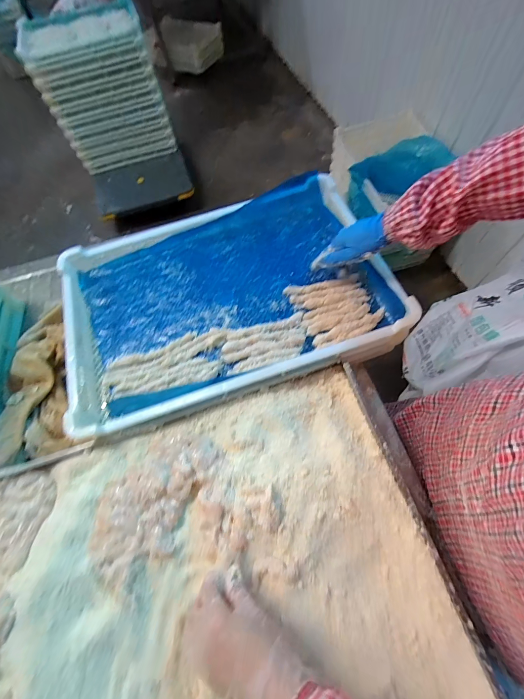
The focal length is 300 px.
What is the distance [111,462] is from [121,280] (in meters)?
0.339

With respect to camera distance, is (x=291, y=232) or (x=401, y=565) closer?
(x=401, y=565)

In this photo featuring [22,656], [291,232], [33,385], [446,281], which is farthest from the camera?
[446,281]

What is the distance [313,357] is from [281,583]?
0.967ft

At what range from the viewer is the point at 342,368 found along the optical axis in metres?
0.495

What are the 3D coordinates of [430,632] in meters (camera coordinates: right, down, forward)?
(0.195, 0.328, 0.350)

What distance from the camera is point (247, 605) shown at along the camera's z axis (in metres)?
0.321

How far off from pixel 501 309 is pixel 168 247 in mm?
1163

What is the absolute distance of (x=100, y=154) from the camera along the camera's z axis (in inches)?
73.70

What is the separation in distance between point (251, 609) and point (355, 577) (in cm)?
14.1

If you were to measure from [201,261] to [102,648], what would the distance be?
1.928 ft

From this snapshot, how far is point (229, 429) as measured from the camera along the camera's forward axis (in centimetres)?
46.0

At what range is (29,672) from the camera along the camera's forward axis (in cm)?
32.3

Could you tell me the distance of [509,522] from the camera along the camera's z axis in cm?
25.2

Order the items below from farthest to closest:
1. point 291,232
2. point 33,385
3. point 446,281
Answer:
point 446,281
point 291,232
point 33,385

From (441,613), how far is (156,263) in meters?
0.694

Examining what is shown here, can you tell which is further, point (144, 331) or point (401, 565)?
point (144, 331)

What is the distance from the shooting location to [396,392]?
1250 millimetres

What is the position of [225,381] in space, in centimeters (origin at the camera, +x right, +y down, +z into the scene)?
(-5.6, 4.9, 45.7)

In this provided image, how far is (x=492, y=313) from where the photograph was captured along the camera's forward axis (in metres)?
1.107

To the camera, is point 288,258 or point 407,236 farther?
point 288,258

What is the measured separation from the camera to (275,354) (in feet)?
1.644

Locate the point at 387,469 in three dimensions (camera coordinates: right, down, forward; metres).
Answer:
(0.174, 0.166, 0.417)
